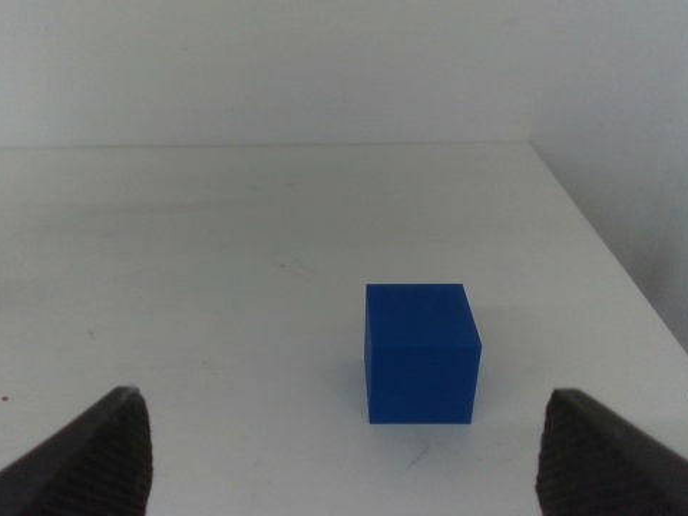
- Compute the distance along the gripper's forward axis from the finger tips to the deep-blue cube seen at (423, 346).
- ~16.3 centimeters
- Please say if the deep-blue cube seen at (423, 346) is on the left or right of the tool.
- Right
